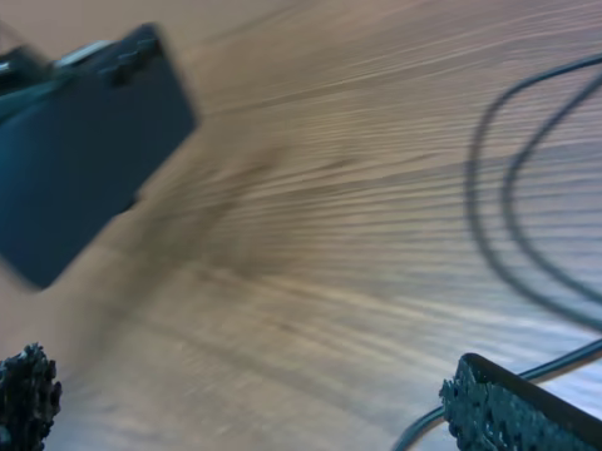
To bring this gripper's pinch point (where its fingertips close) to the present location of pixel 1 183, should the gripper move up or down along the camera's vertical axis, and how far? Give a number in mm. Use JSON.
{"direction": "up", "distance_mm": 54}

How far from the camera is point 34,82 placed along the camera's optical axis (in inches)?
7.78

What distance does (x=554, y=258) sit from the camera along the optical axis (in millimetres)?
258

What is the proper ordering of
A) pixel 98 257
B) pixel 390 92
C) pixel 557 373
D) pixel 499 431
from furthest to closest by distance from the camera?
pixel 98 257
pixel 390 92
pixel 557 373
pixel 499 431

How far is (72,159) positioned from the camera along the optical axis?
204 mm

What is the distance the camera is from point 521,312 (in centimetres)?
25.5

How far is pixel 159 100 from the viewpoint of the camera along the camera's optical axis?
0.253m

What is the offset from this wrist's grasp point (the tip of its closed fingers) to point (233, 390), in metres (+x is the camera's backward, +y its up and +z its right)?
(-0.240, -0.103, -0.046)

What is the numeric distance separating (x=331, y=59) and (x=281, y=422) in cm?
36.8

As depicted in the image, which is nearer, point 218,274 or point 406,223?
point 406,223

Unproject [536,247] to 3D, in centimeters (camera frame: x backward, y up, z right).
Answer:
(-26.6, -1.3, 14.4)

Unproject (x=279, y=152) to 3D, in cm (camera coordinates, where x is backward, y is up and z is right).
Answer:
(-43.5, 7.8, -2.5)

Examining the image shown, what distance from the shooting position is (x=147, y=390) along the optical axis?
1.268 feet

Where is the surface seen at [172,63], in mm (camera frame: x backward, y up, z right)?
(-255, 105, -83)

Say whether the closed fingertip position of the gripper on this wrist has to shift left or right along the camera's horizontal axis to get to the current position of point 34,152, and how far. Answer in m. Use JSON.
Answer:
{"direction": "left", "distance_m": 0.120}

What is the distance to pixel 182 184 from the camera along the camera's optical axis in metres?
0.509

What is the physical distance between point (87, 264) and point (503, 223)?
522mm

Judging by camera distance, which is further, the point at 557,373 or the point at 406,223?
the point at 406,223

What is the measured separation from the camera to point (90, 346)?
46.7cm

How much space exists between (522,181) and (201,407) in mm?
305

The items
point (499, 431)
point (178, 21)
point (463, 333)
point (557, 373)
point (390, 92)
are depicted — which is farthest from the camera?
point (178, 21)

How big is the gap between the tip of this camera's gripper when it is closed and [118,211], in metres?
0.180

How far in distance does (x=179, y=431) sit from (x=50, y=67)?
0.991ft

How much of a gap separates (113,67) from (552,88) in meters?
0.296

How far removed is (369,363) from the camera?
287 millimetres

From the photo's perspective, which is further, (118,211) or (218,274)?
(218,274)

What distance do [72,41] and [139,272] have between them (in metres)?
0.599
